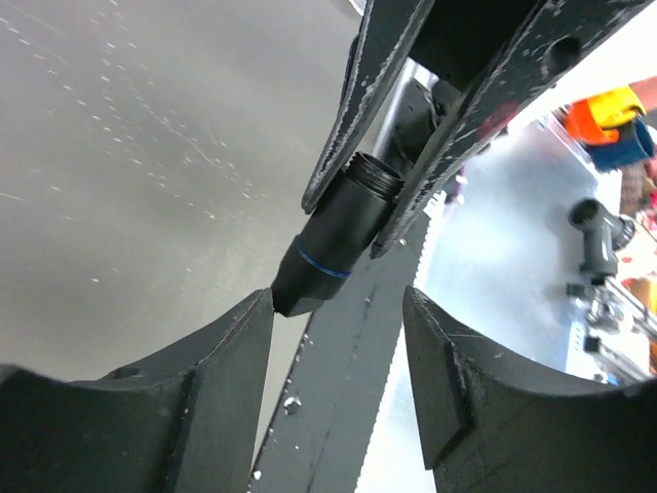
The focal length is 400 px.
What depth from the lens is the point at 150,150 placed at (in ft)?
1.173

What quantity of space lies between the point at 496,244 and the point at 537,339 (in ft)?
0.534

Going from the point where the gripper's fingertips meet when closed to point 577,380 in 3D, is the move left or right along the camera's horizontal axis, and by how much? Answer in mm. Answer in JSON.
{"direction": "right", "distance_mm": 43}

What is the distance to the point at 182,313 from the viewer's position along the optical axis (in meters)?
0.351

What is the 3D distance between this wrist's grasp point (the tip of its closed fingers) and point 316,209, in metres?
0.035

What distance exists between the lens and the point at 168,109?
1.222 feet

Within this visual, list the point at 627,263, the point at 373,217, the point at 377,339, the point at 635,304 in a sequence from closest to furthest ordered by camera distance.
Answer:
the point at 373,217 < the point at 377,339 < the point at 635,304 < the point at 627,263

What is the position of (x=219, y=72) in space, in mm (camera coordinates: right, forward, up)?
(-117, 406, 178)

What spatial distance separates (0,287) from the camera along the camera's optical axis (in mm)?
286

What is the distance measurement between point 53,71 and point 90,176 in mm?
90

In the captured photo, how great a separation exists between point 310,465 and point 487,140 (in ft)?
1.226

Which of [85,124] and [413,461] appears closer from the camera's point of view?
[85,124]

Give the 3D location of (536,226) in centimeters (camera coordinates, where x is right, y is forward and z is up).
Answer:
(33.8, 66.5, 3.5)

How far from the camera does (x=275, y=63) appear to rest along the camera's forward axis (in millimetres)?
444

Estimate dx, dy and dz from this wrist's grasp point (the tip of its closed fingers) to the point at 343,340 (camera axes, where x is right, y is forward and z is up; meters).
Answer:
(0.009, 0.284, -0.081)

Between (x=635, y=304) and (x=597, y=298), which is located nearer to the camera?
(x=597, y=298)

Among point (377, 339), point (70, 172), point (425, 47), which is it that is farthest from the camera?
point (377, 339)

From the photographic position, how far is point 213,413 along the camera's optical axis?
81 millimetres

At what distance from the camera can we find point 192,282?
360 millimetres

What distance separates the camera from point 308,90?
1.518 ft

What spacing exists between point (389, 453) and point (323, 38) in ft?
1.617

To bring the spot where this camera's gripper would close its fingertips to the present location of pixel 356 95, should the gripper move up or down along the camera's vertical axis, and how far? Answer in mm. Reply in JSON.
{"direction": "up", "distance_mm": 64}

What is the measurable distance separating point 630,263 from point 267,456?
7.781ft

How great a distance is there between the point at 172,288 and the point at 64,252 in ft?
0.284

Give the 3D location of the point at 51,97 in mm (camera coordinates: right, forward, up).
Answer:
(-229, 322, 122)

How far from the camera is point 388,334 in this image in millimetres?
468

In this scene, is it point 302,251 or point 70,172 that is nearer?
point 302,251
